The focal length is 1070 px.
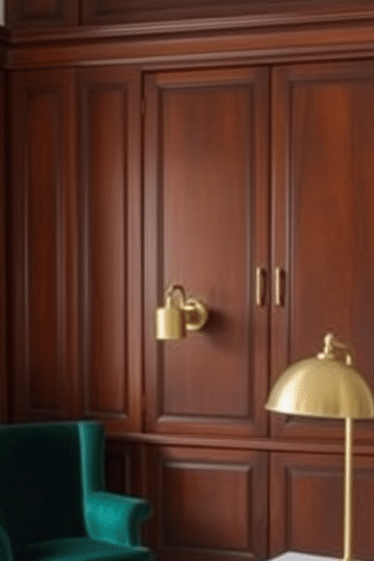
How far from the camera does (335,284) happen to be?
4518 mm

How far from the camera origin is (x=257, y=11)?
462cm

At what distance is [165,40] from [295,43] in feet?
1.90

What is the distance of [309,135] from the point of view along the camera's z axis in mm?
4568

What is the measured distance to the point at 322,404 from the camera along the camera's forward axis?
2227 mm

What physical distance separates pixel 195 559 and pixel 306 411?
270cm

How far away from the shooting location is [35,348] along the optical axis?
4.96 m

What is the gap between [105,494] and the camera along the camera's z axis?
4.34 metres

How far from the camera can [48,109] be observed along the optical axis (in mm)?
4952

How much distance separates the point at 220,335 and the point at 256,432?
0.45 meters

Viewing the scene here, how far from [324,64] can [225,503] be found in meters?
1.93

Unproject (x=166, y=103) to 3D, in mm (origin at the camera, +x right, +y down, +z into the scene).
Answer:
(-86, -765, 4802)

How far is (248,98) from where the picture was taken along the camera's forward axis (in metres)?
4.67

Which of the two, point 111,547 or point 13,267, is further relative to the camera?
point 13,267

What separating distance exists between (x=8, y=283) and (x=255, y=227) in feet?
3.86

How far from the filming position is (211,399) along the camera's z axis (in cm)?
470

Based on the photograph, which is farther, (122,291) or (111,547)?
(122,291)

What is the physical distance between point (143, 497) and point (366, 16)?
7.47ft

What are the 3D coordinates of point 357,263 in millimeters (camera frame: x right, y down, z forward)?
(717, -71, 4492)

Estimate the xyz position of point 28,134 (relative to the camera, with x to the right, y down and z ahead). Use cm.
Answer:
(-71, -65, 499)

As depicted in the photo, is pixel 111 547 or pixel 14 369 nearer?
pixel 111 547
